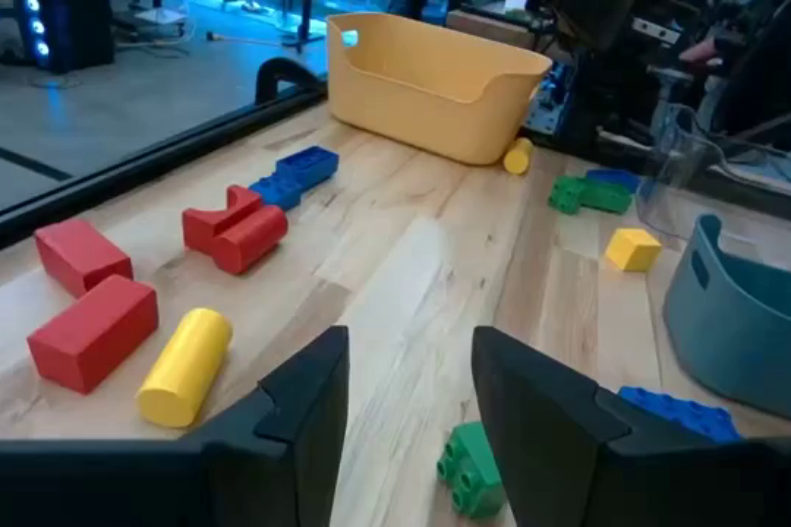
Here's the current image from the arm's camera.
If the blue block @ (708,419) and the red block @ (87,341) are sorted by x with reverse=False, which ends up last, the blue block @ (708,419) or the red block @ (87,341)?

the blue block

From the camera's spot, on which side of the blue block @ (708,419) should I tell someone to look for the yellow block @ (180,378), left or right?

left

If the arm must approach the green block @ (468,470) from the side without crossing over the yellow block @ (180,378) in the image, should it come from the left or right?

right

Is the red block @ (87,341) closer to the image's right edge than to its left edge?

no

